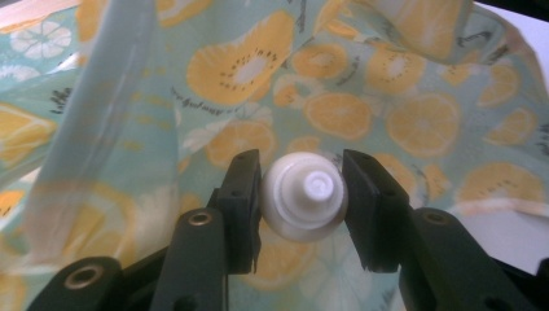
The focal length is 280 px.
1. How much is the width of the small white plastic bottle?
(A) 1.4 cm (B) 2.7 cm
(B)
2. Estimate depth: the small white plastic bottle.
(A) 8.2 cm (B) 4.3 cm
(A)
